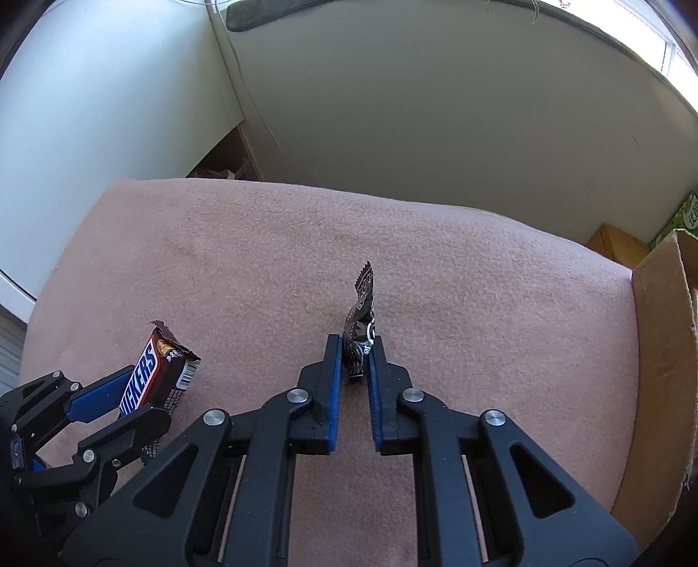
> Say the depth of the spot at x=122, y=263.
18.4 cm
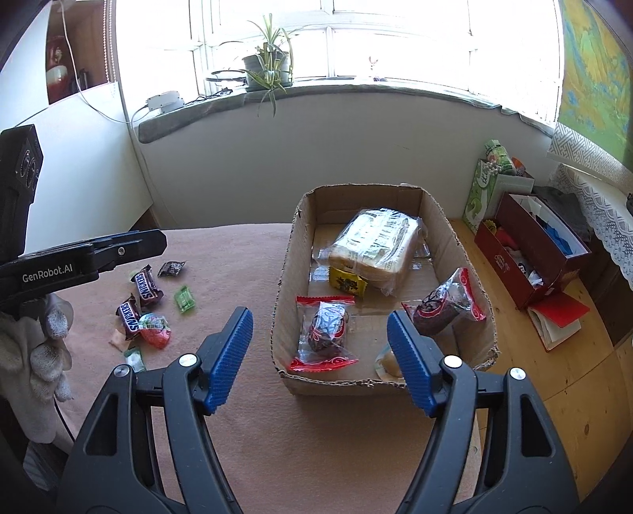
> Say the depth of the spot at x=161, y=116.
57.8 cm
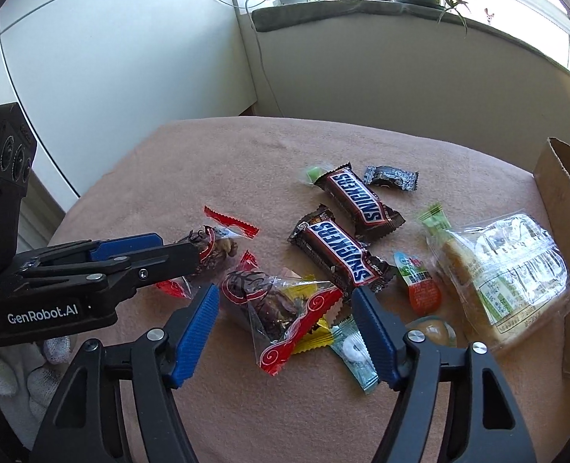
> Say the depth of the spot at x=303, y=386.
11.5 cm
